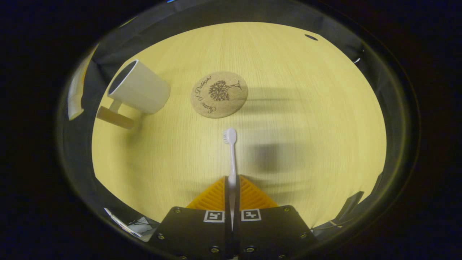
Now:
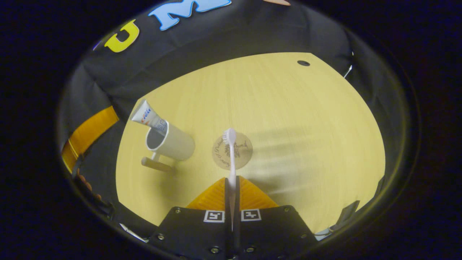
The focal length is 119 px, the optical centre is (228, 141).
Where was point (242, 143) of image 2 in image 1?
[234, 83]
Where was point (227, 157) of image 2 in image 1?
[211, 100]
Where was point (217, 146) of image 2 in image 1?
[199, 87]
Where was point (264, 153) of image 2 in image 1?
[261, 100]
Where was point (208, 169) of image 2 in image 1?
[182, 117]
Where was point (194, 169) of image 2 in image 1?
[166, 117]
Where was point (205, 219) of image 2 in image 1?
on the gripper
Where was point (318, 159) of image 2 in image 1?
[327, 121]
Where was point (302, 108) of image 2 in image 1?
[309, 67]
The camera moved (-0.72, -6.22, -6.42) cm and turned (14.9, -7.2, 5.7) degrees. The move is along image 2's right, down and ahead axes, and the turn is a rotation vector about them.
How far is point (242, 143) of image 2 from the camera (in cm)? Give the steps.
In image 1: (234, 83)
Lens distortion: too large to triangulate
Depth by eye ≈ 26.8 cm
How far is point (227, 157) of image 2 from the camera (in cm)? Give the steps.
In image 1: (211, 100)
Lens distortion: too large to triangulate
Depth by eye ≈ 26.2 cm
